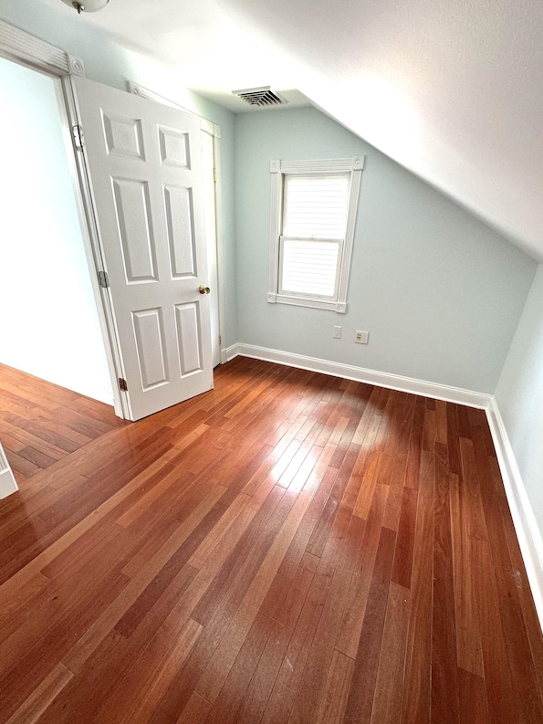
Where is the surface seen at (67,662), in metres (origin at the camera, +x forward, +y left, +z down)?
(1.03, 0.69, 1.02)

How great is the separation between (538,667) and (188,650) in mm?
1243

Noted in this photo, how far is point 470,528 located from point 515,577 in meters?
0.25

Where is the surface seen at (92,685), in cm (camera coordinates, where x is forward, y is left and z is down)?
(98, 58, 105)

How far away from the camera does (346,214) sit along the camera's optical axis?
8.96ft

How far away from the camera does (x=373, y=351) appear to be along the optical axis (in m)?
2.99

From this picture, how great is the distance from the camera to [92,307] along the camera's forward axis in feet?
7.42

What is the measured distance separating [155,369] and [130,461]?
28.2 inches

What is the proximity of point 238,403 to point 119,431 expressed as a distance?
941 millimetres

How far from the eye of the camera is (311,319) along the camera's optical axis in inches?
125

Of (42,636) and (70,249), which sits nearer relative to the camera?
(42,636)

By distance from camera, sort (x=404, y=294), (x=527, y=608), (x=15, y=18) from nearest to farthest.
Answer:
(x=527, y=608), (x=15, y=18), (x=404, y=294)

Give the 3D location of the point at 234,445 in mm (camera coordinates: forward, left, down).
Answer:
(2118, 261, 583)

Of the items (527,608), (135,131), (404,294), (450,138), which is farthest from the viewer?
(404,294)

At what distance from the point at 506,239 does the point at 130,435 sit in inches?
124

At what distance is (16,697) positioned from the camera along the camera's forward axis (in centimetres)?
95

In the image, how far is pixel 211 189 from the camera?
9.21 ft

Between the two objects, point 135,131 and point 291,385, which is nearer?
point 135,131

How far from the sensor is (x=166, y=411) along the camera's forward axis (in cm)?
250

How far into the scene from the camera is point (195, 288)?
2.46 m

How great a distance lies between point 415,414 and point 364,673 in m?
1.89

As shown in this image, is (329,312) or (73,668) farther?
(329,312)

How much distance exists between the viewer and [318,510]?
1635mm
